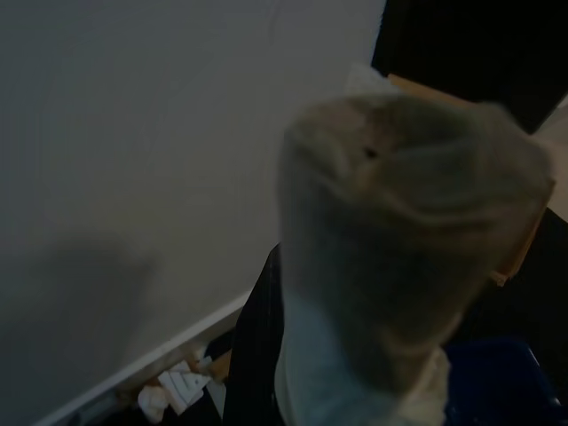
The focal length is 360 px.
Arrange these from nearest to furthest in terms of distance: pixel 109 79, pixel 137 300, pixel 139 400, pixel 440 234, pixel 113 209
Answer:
pixel 440 234 < pixel 109 79 < pixel 113 209 < pixel 137 300 < pixel 139 400

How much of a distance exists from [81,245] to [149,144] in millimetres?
120

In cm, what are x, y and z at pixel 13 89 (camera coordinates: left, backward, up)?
(15.9, -20.8, 7.0)

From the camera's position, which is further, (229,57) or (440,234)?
(229,57)

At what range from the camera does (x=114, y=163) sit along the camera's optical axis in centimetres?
28.3

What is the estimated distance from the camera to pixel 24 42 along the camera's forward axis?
0.641 ft

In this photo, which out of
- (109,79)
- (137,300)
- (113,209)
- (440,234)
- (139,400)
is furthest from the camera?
(139,400)

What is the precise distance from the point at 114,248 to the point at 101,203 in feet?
0.21

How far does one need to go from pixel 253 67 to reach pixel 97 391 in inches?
21.17

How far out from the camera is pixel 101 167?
28.0cm

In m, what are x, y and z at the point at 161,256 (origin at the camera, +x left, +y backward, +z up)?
(0.141, -0.405, -0.053)

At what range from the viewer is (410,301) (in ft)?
0.22

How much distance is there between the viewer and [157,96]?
263mm

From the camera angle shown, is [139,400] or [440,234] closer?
[440,234]

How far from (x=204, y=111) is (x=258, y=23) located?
0.262 ft

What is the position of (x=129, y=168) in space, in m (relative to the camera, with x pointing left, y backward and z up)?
(0.130, -0.295, 0.034)

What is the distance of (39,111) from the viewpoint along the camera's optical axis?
225mm

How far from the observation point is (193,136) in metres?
0.31

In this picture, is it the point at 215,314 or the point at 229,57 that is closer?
the point at 229,57

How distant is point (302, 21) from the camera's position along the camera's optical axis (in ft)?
0.94

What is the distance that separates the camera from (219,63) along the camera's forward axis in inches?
10.72

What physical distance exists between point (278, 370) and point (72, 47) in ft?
0.74

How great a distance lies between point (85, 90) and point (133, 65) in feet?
0.12
